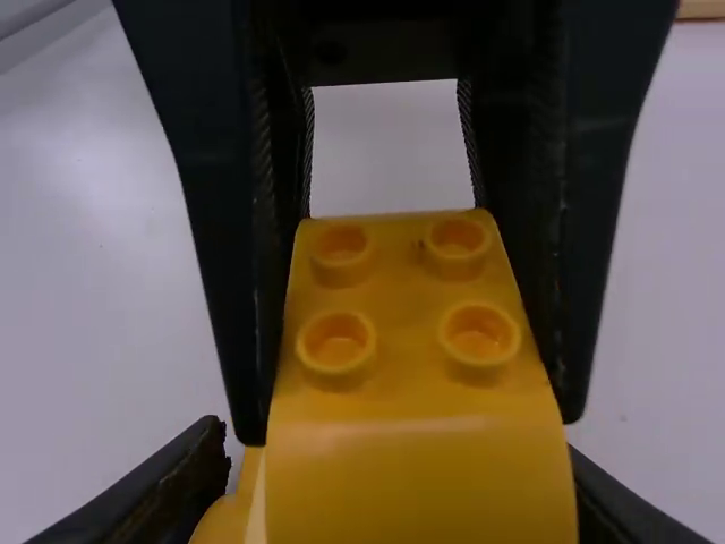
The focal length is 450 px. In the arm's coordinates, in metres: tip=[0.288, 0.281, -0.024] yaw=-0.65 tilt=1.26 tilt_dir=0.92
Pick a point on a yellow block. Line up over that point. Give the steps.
Yellow block: at (409, 363)
Where the gripper would land: (367, 440)
Offset right in the image ≈ 0.006 m
Offset up in the image ≈ -0.013 m, after correcting for the viewing angle (in raw pixels, the point is above the landing spot)
Image right, in the arm's axes = (cos(yaw), sin(yaw)) = (cos(-0.65), sin(-0.65)) = (0.796, -0.605)
Image up, in the arm's axes = (-sin(yaw), cos(yaw)) = (0.605, 0.796)
Move = offset right × image right + offset up × image up = 0.006 × (0.796, -0.605) + (-0.013) × (0.605, 0.796) = (-0.003, -0.014) m
New position = tip + move = (0.288, 0.281) + (-0.003, -0.014) = (0.285, 0.267) m
Distance to move = √((-0.003)² + (-0.014)²) = 0.014 m
Already lined up (within 0.02 m)? 0.014 < 0.02, so yes
